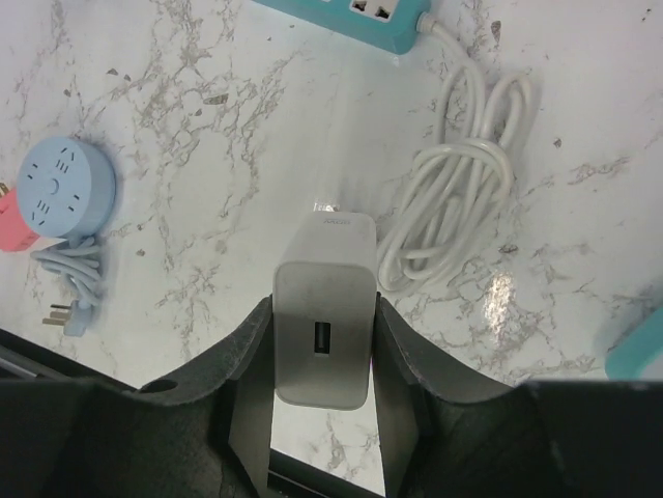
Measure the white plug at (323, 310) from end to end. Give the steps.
Actual span: about 7.2 cm
Edges: (319, 407), (328, 213)
Span in the image = sqrt((328 - 319)^2 + (407 - 213)^2) = 194 px
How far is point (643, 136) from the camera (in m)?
0.273
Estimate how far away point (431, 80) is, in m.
0.313
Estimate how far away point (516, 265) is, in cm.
30.1
